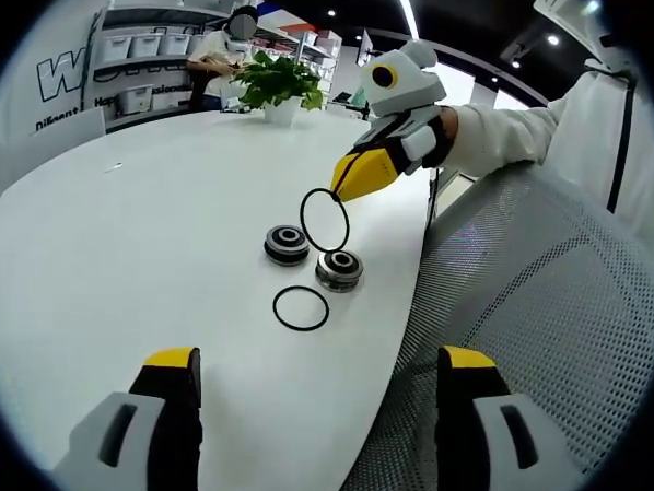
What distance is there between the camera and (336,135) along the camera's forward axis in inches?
31.68

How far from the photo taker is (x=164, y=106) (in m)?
1.650

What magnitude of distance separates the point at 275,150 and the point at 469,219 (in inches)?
17.12

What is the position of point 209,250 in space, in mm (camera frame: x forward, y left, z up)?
(206, 115, -5)

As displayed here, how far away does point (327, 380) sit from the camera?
0.443 feet

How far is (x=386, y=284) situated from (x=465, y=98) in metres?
5.503

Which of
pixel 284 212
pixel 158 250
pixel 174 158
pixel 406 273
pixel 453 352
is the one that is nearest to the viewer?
pixel 453 352

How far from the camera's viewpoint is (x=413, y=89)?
0.166 meters

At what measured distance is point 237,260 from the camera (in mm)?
205

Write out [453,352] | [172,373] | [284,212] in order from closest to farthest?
1. [172,373]
2. [453,352]
3. [284,212]

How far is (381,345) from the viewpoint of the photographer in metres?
0.164

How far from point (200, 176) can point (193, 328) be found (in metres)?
0.283

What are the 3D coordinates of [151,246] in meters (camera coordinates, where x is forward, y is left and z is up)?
(0.190, 0.182, -0.001)

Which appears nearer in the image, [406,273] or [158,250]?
[158,250]

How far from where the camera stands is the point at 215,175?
344 millimetres

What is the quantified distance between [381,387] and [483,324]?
0.107m

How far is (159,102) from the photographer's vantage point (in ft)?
5.147

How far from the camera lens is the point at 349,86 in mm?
4520

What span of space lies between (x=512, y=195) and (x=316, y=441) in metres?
0.322

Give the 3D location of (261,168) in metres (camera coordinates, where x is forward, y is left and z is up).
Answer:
(0.395, 0.119, 0.140)

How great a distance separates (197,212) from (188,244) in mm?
62

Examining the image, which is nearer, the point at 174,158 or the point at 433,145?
the point at 433,145

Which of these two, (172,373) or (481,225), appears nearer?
(172,373)
